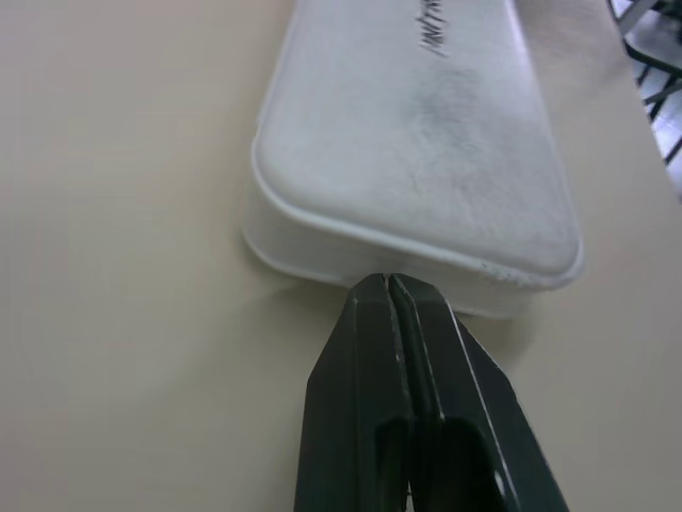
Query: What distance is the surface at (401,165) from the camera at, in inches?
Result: 3.9 in
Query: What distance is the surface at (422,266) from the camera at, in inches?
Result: 3.7 in
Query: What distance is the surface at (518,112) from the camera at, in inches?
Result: 4.9 in
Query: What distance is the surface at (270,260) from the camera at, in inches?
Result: 4.1 in
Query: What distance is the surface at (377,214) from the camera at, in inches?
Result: 3.6 in
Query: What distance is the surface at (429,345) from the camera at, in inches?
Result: 2.5 in
